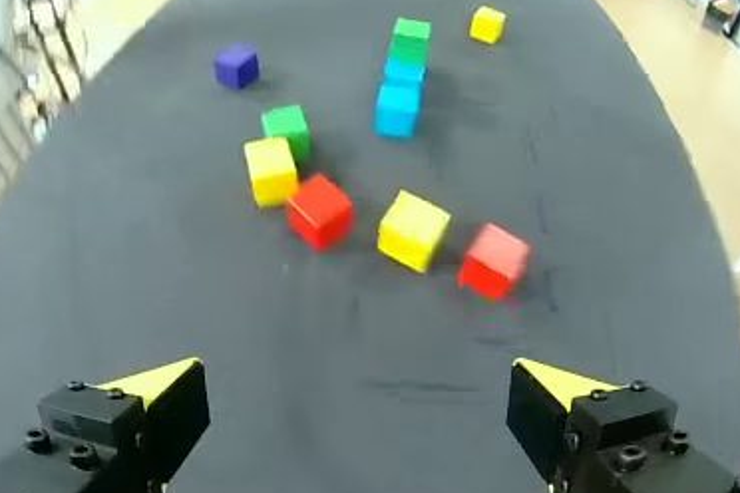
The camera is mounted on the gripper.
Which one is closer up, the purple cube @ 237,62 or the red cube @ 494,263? the red cube
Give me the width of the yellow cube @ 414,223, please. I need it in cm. 3.6 centimeters
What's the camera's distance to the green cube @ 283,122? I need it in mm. 296 millimeters
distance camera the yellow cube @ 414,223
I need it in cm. 25.2 centimeters
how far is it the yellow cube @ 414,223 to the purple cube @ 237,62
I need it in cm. 22.4 centimeters
